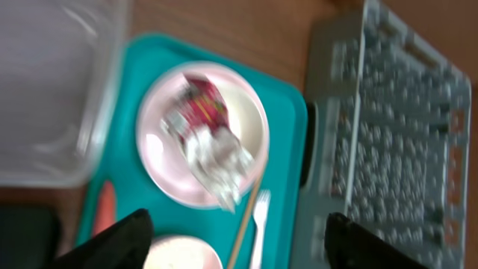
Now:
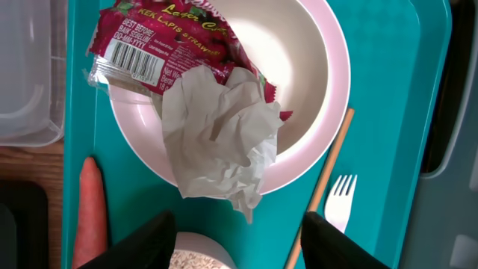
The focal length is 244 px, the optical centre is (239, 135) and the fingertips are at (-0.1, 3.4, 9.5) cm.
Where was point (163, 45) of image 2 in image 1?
[191, 114]
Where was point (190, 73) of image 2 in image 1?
[200, 129]
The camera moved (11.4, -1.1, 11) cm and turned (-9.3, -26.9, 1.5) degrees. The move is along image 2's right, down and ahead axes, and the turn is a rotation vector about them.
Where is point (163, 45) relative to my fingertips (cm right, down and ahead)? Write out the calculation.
Same point in image 1: (191, 114)
Lens distortion: small
With the camera's turn undone = (191, 114) rotated by (9.3, 26.9, -1.5) degrees = (307, 71)
Shift in x = 307 - 163 = 144 px
Pixels from centre = 307 - 239 = 68 px
Depth = (focal length · move right - pixels from centre · move ahead) / shift = (244 · 11.4 - 68 · 11) / 144 = (2781.6 - 748) / 144 = 2033.6 / 144 = 14.1 cm
Right of the camera = (x - centre x) · depth / focal length = (163 - 239) · 14.1 / 244 = -4.4 cm
Down from the camera = (y - centre y) · depth / focal length = (45 - 135) · 14.1 / 244 = -5.2 cm
Offset = (right, down, depth) - fingertips = (-4.4, -5.2, 14.1) - (-0.1, 3.4, 9.5) = (-4.3, -8.6, 4.6) cm
Is that point where the fingertips would close? no
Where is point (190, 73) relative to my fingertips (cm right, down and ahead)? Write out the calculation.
Same point in image 1: (200, 129)
Lens distortion: small
With the camera's turn undone = (200, 129) rotated by (9.3, 26.9, -1.5) degrees = (317, 87)
Shift in x = 317 - 190 = 127 px
Pixels from centre = 317 - 239 = 78 px
Depth = (focal length · move right - pixels from centre · move ahead) / shift = (244 · 11.4 - 78 · 11) / 127 = (2781.6 - 858) / 127 = 1923.6 / 127 = 15.1 cm
Right of the camera = (x - centre x) · depth / focal length = (190 - 239) · 15.1 / 244 = -3.0 cm
Down from the camera = (y - centre y) · depth / focal length = (73 - 135) · 15.1 / 244 = -3.8 cm
Offset = (right, down, depth) - fingertips = (-3.0, -3.8, 15.1) - (-0.1, 3.4, 9.5) = (-2.9, -7.2, 5.6) cm
Is that point where the fingertips would close? no
